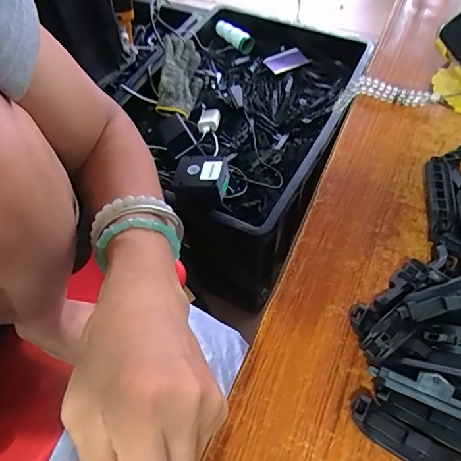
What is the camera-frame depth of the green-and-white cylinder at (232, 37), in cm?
104.4
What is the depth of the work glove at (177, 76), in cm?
90.8
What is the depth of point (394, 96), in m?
0.407
